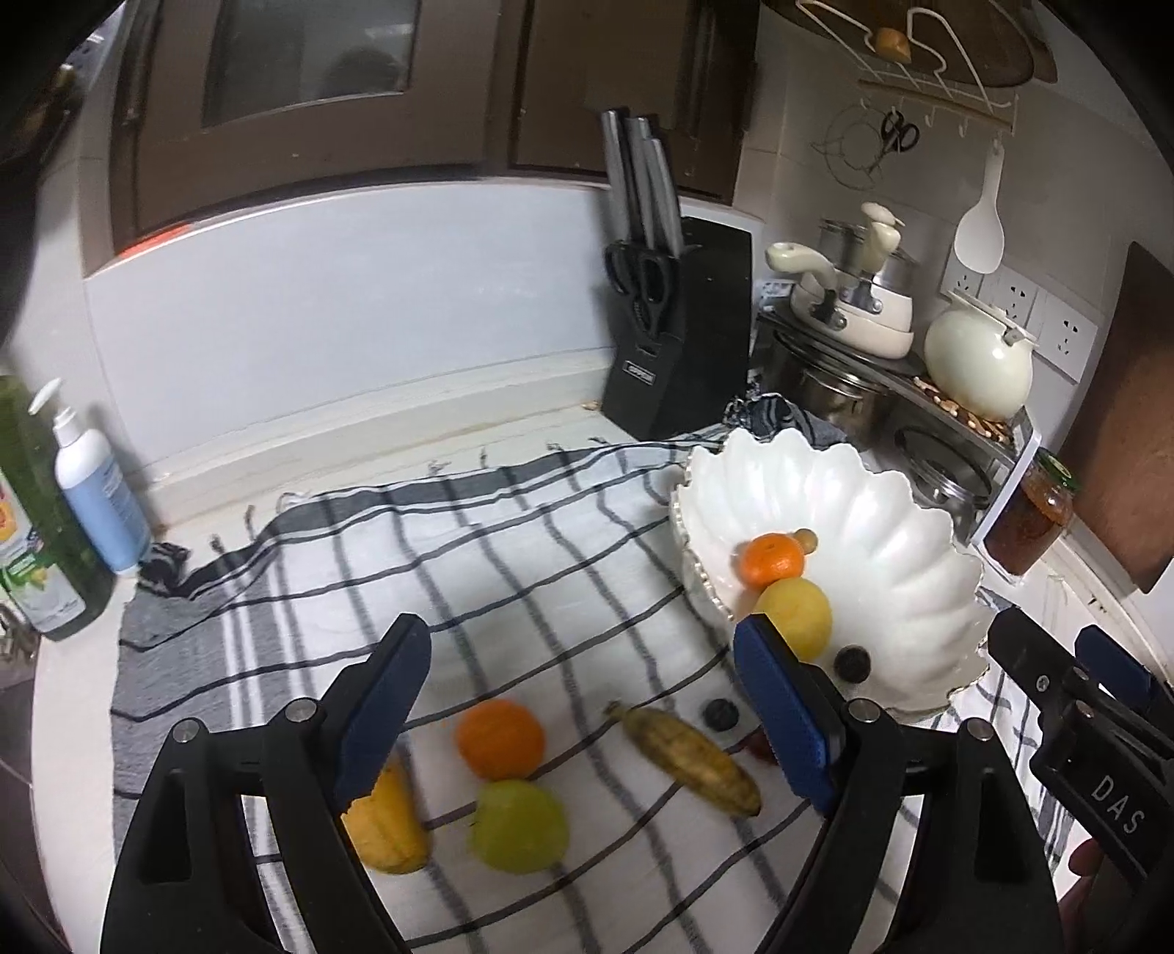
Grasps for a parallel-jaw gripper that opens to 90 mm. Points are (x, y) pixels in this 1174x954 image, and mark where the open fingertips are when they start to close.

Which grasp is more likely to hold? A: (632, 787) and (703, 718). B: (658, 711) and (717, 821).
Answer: A

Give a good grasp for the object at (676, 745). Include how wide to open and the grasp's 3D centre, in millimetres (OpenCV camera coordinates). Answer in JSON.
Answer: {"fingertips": [[646, 816], [721, 719]], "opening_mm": 76, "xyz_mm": [58, 148, 214]}

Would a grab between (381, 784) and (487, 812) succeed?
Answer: No

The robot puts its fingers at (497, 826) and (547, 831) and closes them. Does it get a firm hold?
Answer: No

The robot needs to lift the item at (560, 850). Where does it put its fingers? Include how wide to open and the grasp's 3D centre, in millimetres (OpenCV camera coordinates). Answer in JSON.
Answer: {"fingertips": [[453, 834], [588, 826]], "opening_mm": 66, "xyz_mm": [-30, 161, 173]}

